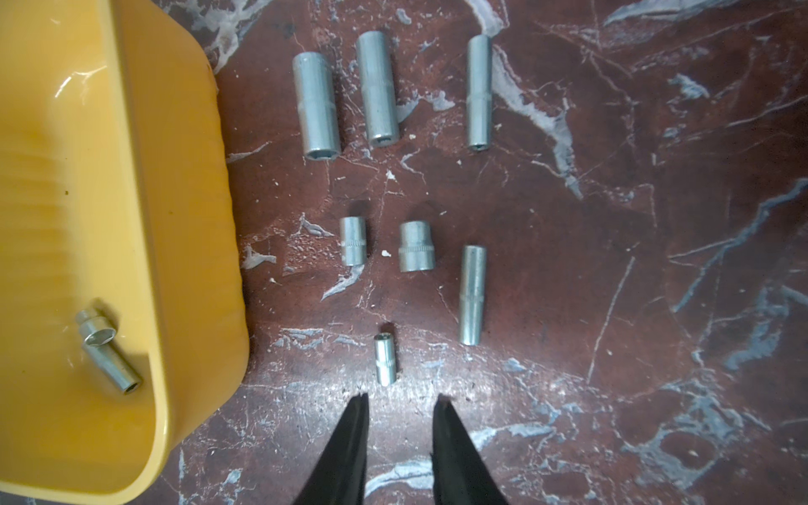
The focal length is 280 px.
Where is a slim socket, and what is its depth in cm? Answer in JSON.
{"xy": [120, 371], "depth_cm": 19.8}
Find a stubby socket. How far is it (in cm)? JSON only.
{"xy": [97, 327], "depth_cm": 19.7}
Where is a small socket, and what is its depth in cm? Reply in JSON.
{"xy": [386, 361], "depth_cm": 15.4}
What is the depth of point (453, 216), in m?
0.150
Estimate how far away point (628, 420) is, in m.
0.138
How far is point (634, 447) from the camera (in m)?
0.138
